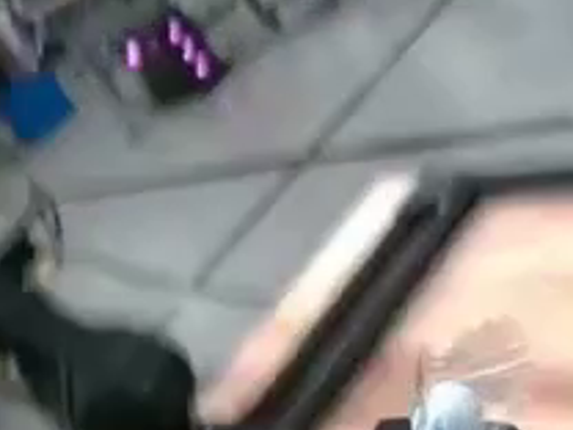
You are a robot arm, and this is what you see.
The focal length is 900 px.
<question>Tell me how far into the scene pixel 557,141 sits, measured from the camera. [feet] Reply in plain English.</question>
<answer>Estimated at 8.8 feet.</answer>
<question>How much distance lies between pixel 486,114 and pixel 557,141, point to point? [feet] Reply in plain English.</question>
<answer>~1.6 feet</answer>
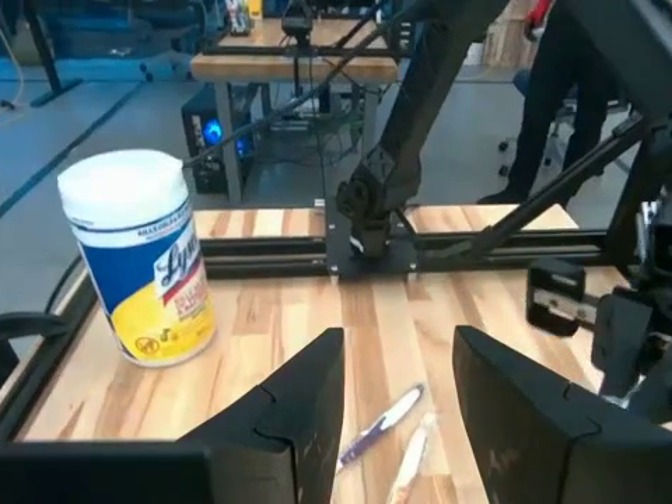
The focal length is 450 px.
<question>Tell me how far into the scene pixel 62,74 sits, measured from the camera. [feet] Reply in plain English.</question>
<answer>Estimated at 14.1 feet.</answer>
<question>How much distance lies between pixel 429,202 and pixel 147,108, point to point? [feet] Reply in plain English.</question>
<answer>~8.4 feet</answer>
